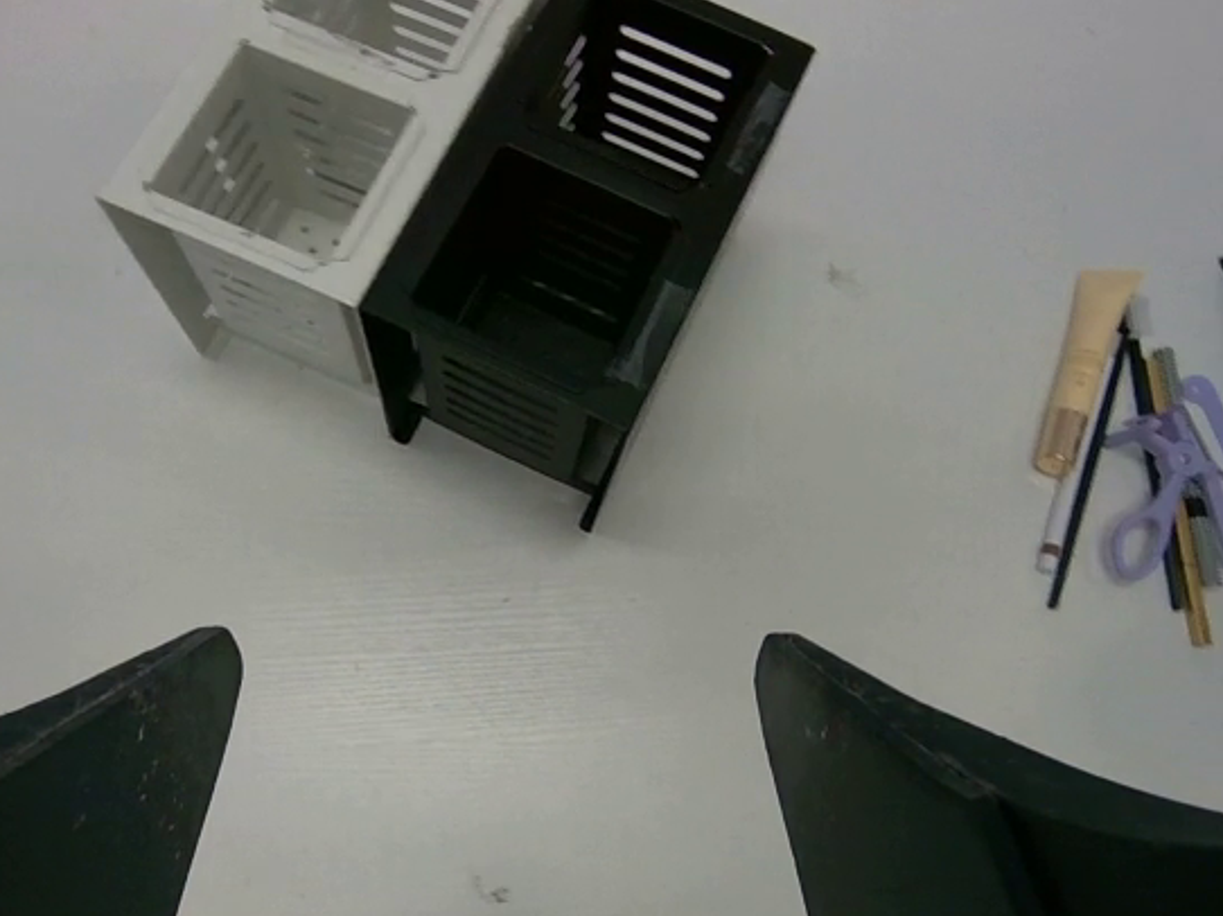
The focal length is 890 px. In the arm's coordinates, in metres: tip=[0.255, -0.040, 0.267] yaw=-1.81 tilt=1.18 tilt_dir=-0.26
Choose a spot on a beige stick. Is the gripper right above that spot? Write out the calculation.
Beige stick: at (1081, 364)
Spot straight below the gripper: (491, 750)
Offset right in the picture: about 0.295 m
Offset up in the picture: about 0.190 m
Picture right, in the arm's axes = (cos(yaw), sin(yaw)) = (cos(-1.81), sin(-1.81)) = (-0.237, -0.972)
Picture up, in the arm's axes = (-sin(yaw), cos(yaw)) = (0.972, -0.237)
Move = offset right * picture right + offset up * picture up = 0.295 * (-0.237, -0.972) + 0.190 * (0.972, -0.237) = (0.115, -0.332) m
Target = tip + move = (0.255, -0.040) + (0.115, -0.332) = (0.370, -0.372) m
Length of the move = sqrt(0.115^2 + (-0.332)^2) = 0.351 m
Lined up (within 0.02 m)? 0.351 >= 0.02, so no
